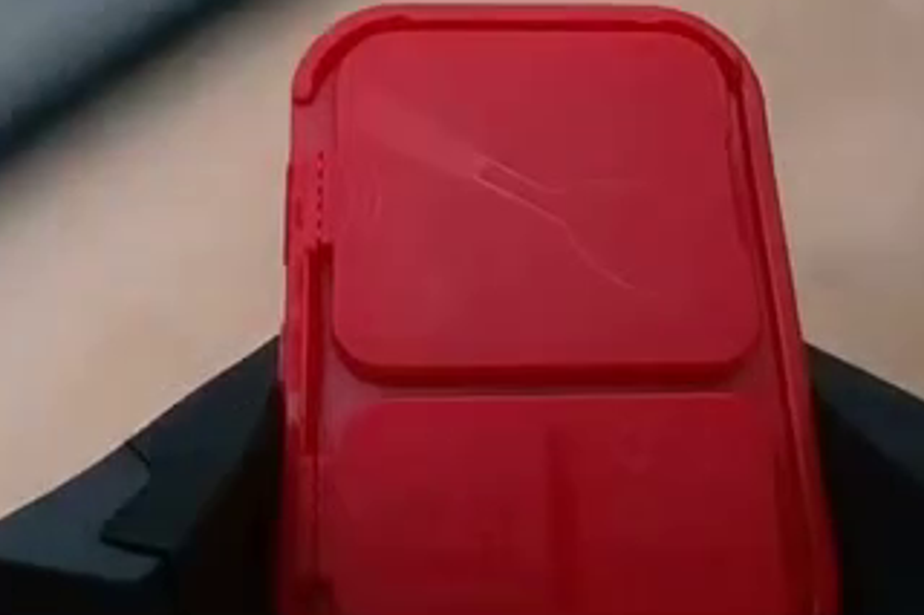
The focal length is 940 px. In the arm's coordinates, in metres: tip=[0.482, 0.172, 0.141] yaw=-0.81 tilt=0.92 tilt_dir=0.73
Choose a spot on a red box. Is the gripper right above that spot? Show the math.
Red box: pixel (547, 353)
Going straight down, the gripper lands at: (521, 380)
Offset right in the picture: about -0.001 m
Offset up in the picture: about -0.009 m, ignoring height (the point only appears above the landing spot because of the viewpoint)
Picture right, in the arm's axes = (cos(yaw), sin(yaw)) = (cos(-0.81), sin(-0.81)) = (0.689, -0.724)
Picture up, in the arm's axes = (-sin(yaw), cos(yaw)) = (0.724, 0.689)
Move = offset right * picture right + offset up * picture up = -0.001 * (0.689, -0.724) + (-0.009) * (0.724, 0.689) = (-0.007, -0.005) m
Target = tip + move = (0.482, 0.172) + (-0.007, -0.005) = (0.475, 0.167) m
Distance to move = sqrt((-0.007)^2 + (-0.005)^2) = 0.009 m
Lined up (within 0.02 m)? 0.009 < 0.02, so yes
